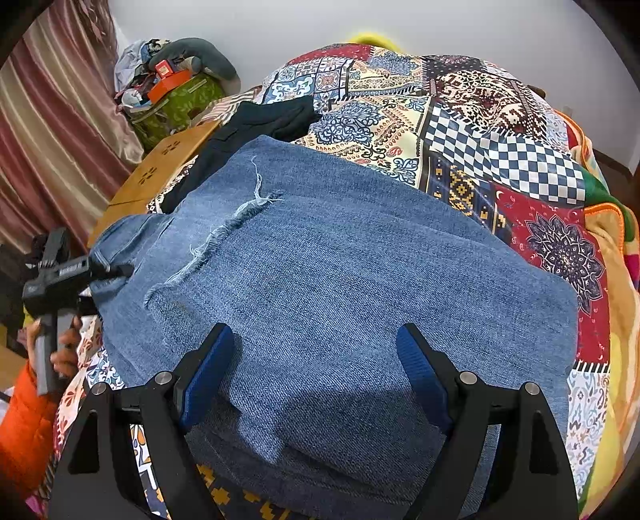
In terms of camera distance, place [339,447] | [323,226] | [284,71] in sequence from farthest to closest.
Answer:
[284,71]
[323,226]
[339,447]

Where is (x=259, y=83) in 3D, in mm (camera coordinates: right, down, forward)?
(-349, -1196, 1277)

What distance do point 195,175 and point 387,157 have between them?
11.50 inches

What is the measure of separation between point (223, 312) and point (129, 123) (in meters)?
1.935

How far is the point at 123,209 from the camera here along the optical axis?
1.778 ft

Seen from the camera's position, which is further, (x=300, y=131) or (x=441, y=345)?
(x=300, y=131)

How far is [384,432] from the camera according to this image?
0.268 ft

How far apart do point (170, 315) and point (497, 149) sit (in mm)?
411

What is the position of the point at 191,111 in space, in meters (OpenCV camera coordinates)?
(-0.609, -0.772, 0.949)

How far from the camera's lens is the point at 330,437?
0.084m

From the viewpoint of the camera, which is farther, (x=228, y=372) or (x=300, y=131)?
(x=300, y=131)

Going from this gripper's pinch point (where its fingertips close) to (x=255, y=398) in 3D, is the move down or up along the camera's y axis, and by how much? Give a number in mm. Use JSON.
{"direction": "down", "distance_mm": 22}

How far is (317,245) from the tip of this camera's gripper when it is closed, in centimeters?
5.1

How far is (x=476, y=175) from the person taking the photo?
0.758 feet

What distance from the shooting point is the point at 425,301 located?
11.5cm

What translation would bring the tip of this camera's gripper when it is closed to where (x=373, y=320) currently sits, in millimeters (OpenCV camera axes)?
(28, -10, -15)

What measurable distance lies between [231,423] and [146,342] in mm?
82

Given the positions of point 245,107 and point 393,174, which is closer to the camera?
point 393,174

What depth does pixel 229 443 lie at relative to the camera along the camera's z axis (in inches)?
3.67

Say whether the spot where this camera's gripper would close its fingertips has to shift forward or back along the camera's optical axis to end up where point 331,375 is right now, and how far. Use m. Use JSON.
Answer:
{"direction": "back", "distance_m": 0.028}

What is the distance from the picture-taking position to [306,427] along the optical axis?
0.286ft

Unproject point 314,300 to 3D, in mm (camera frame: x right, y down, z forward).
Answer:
(1, 17, 125)

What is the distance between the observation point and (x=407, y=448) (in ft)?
0.249

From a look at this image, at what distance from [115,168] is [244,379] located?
5.827 ft

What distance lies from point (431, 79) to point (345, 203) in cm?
45.4

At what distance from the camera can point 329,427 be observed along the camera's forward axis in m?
0.086

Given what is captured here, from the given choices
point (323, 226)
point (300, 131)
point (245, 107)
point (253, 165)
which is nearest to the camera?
point (323, 226)
